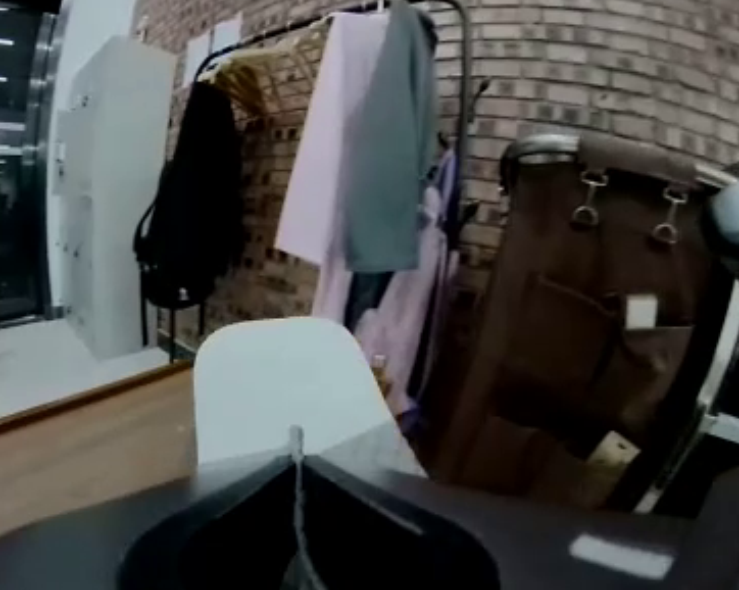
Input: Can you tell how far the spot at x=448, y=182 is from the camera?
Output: ~66.6 centimetres
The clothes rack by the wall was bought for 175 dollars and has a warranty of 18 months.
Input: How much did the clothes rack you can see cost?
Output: 175 dollars
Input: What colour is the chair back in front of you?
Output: White.
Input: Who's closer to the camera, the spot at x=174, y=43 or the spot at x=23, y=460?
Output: The spot at x=23, y=460
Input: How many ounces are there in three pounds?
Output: There are 48 ounces in three pounds.
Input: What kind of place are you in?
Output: I'm indoors, in a room with a brick wall and a rack of hanging clothes.
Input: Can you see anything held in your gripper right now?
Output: No, I can't see any object held between my gripper's fingers.
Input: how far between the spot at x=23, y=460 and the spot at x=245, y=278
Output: ~117.4 centimetres
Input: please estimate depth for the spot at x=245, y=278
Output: ~129.0 centimetres
